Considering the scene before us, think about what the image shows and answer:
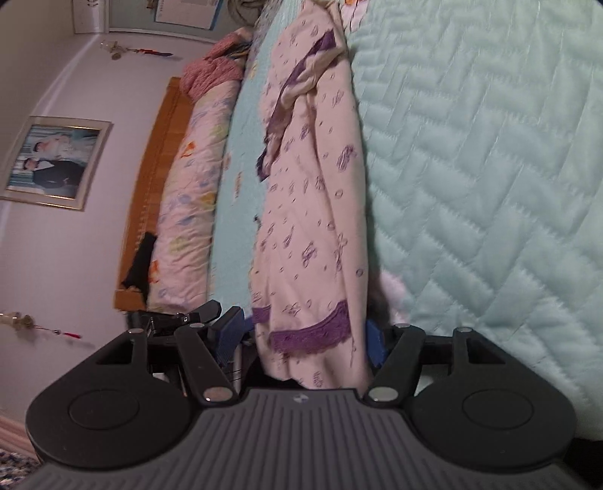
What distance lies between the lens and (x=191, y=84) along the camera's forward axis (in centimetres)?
137.6

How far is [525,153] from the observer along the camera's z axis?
0.238 feet

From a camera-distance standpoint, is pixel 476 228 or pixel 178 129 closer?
pixel 476 228

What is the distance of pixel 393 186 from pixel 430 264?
50 millimetres

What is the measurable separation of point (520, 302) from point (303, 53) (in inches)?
11.04

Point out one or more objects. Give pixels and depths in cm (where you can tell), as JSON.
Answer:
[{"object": "small round emblem", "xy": [298, 397], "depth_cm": 5.7}, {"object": "wall", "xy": [81, 88]}]

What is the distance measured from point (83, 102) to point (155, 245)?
1.675m

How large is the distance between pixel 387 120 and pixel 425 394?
0.149m

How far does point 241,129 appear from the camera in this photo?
2.676 feet

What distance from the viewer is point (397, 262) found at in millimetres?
134

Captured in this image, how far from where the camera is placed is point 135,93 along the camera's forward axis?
1737mm

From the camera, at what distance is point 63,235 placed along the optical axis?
1.349 metres

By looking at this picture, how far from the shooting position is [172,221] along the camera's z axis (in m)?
1.038

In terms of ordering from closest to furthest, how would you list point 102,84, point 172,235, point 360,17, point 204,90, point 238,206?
point 360,17 < point 238,206 < point 172,235 < point 204,90 < point 102,84

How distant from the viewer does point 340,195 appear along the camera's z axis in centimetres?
16.0

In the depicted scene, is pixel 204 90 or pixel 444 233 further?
pixel 204 90

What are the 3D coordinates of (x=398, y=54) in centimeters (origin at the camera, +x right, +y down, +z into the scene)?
(6.2, -12.4, 14.4)

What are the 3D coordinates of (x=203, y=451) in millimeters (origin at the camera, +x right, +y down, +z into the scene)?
(-21, 42, 44)
